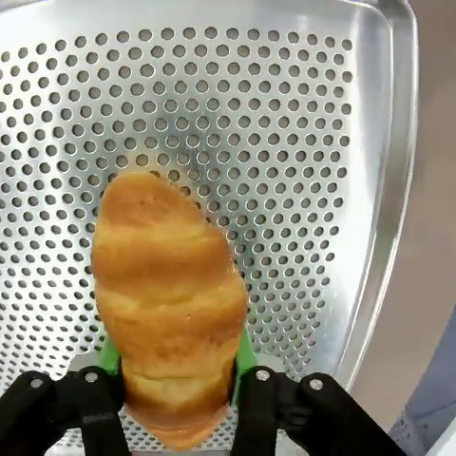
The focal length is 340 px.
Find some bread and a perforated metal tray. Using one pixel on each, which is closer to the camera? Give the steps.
Bread: pixel (169, 285), depth ≈ 10.1 cm
Perforated metal tray: pixel (273, 106), depth ≈ 12.7 cm
Depths: 10.1 < 12.7
Closer: bread
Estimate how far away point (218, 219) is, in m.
0.15
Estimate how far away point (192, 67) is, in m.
0.12
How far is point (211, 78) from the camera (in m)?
0.12
